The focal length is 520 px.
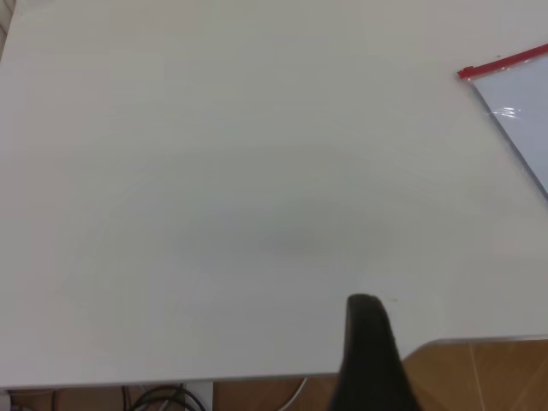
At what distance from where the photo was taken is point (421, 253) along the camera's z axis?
0.483 meters

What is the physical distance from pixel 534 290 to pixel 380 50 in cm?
30.5

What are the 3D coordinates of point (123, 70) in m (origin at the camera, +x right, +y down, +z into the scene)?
(-0.173, -0.157, 0.586)

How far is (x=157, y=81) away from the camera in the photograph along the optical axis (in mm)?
579

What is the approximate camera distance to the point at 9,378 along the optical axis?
0.432m

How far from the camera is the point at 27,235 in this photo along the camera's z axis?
49.4 centimetres

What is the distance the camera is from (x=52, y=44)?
23.80 inches

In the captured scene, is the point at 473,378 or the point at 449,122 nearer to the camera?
the point at 449,122

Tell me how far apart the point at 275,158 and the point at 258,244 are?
9.7 centimetres

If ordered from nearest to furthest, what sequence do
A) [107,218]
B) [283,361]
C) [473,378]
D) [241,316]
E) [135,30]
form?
[241,316] → [283,361] → [107,218] → [135,30] → [473,378]

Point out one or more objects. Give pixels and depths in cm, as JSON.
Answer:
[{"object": "zipper", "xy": [505, 64], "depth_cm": 58.2}]

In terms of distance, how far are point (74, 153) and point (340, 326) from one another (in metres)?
0.316

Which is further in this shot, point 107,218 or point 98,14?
point 98,14

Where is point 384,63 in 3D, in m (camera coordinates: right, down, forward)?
(0.116, -0.166, 0.589)

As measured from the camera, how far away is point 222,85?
57.7cm

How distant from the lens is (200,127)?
55.1 centimetres

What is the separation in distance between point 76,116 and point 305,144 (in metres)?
0.243

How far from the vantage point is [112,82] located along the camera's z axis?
578 millimetres
